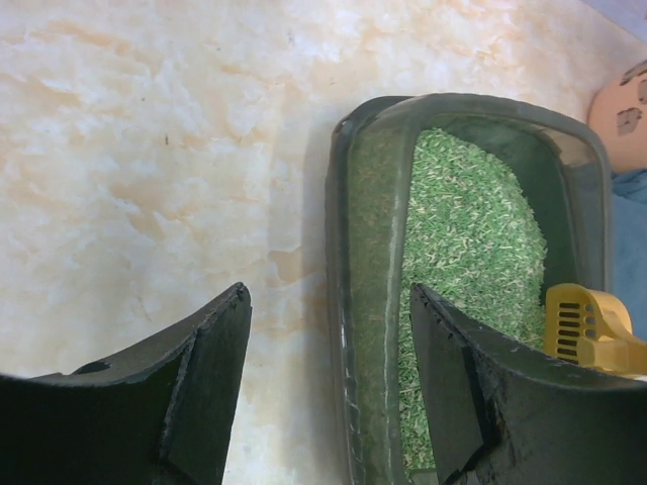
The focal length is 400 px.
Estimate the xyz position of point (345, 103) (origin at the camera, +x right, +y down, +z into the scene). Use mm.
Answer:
(15, -129, 366)

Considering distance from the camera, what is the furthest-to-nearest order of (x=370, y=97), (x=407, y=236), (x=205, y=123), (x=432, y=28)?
1. (x=432, y=28)
2. (x=370, y=97)
3. (x=407, y=236)
4. (x=205, y=123)

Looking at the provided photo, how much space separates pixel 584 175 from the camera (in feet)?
1.135

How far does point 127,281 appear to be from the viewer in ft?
0.891

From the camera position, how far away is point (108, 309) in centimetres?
26.4

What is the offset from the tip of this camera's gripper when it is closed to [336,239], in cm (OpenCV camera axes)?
(0.4, -2.1, 12.6)

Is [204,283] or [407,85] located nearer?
[204,283]

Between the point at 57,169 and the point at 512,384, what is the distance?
0.984 feet

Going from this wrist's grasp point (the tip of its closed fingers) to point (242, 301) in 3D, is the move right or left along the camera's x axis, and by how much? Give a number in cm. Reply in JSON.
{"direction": "left", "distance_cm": 3.1}

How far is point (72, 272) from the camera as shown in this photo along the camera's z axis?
0.849 ft

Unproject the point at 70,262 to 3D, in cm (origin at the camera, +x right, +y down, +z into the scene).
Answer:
(-17.1, 1.3, 25.9)

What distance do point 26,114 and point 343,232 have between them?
226 millimetres

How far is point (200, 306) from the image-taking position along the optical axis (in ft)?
0.948

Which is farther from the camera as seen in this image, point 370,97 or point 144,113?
point 370,97

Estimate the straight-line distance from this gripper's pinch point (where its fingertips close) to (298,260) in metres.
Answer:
0.178

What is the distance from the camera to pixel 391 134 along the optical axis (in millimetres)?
252

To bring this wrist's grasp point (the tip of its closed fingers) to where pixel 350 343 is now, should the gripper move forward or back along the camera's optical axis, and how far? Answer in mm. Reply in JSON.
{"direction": "forward", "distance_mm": 115}

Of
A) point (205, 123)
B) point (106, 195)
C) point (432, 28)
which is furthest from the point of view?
point (432, 28)

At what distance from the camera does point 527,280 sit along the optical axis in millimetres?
377

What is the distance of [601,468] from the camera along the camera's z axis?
51 mm

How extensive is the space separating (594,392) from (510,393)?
0.023m

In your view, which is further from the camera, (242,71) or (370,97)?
(370,97)

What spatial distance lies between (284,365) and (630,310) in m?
0.415

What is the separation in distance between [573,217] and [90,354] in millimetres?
412

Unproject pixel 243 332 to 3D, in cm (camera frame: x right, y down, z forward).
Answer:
(-3.0, 3.1, 13.7)

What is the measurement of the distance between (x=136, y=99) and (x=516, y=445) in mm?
317

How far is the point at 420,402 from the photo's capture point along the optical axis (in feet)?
1.118
